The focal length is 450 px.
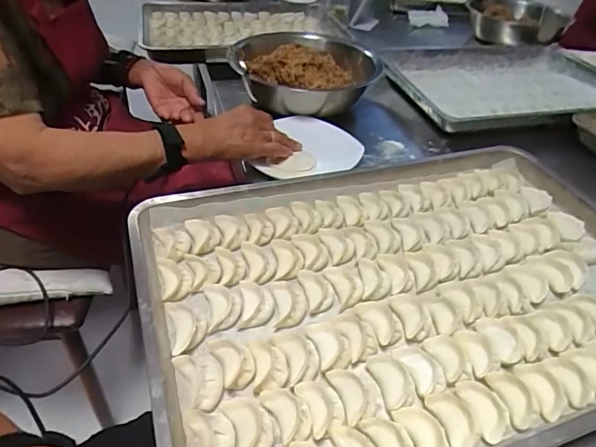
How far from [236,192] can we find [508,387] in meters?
0.374

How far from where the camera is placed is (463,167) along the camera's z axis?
27.12 inches

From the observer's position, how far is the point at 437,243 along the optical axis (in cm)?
56.1

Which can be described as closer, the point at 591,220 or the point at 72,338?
the point at 591,220

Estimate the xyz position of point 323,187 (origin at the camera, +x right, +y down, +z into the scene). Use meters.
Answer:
(0.035, -0.049, 0.617)

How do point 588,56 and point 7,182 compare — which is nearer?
point 7,182

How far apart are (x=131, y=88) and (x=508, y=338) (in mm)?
749

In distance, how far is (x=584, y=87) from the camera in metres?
1.052

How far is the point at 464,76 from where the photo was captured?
1.031 metres

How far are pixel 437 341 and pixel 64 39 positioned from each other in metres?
0.680

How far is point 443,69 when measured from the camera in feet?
3.446

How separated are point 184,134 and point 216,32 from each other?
719 mm

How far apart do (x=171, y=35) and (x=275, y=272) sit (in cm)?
88.1

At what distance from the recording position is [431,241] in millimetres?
565

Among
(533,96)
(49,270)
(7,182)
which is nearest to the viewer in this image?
(7,182)

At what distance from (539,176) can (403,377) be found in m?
0.430

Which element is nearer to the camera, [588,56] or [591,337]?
[591,337]

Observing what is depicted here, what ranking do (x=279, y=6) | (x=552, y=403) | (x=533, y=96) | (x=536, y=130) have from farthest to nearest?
(x=279, y=6)
(x=533, y=96)
(x=536, y=130)
(x=552, y=403)

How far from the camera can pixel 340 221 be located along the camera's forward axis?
600mm

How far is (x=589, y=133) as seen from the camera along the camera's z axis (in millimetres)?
784

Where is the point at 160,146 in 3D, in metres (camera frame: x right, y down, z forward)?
(-0.187, -0.104, 0.608)

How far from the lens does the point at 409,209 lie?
617 millimetres

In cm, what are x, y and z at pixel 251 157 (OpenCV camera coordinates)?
(-6.8, -9.8, 66.0)
